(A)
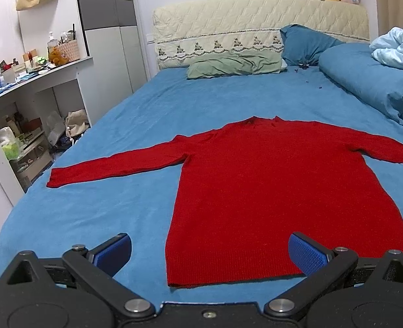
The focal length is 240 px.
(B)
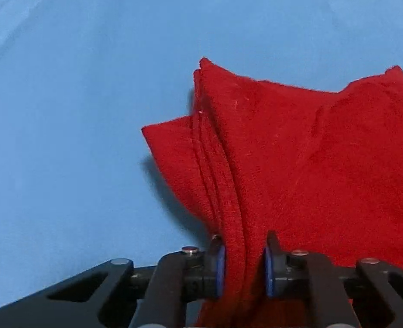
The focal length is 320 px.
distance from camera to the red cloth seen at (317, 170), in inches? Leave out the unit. 7.2
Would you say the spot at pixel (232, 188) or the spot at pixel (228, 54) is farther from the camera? spot at pixel (228, 54)
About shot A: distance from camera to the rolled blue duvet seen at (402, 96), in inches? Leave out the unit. 24.2
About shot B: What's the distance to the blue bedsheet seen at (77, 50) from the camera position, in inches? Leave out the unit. 10.3
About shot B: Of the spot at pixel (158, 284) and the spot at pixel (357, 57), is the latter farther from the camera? Yes.
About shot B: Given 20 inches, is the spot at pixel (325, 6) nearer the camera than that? Yes.
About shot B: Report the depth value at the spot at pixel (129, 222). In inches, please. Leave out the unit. 7.4
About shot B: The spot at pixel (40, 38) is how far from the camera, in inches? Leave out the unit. 10.4
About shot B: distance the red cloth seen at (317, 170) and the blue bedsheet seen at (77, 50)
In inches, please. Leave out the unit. 9.0
